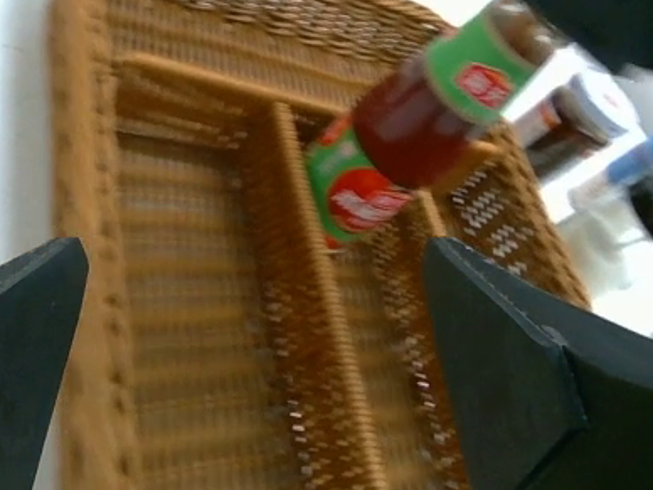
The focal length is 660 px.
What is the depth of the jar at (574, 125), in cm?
48.3
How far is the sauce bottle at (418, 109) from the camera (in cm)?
28.5
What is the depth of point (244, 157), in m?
0.347
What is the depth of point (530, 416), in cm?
8.7
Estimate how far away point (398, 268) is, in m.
0.363
